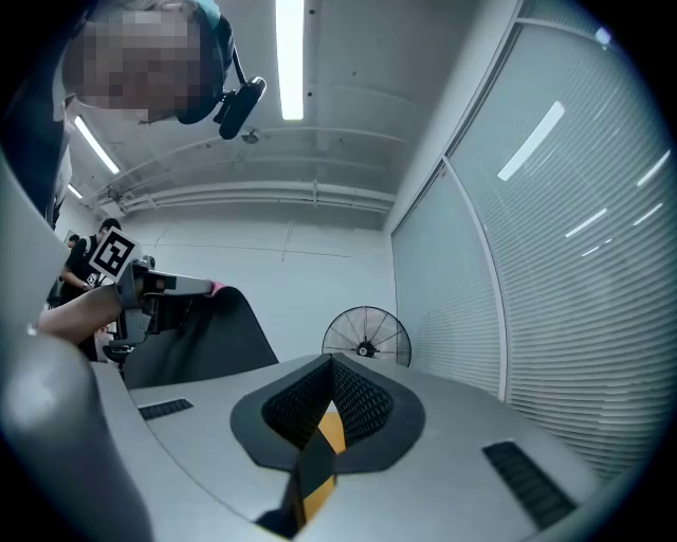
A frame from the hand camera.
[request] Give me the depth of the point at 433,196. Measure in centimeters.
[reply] 107.8 centimeters
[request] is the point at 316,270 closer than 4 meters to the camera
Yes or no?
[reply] Yes
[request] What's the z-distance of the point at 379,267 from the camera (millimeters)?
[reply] 1961 millimeters
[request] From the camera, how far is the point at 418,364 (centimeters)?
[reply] 106.5 centimeters
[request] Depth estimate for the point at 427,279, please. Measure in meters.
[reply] 1.121 meters
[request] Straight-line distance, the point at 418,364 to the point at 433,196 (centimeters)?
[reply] 131.7 centimeters
